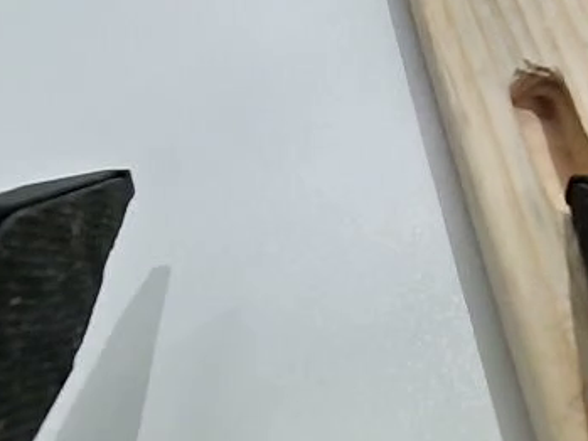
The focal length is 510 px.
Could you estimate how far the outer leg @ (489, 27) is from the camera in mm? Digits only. 110
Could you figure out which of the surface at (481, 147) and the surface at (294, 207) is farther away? surface at (294, 207)
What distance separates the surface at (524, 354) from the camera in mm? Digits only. 89
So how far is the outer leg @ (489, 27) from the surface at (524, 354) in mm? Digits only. 71
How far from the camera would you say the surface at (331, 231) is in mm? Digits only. 121
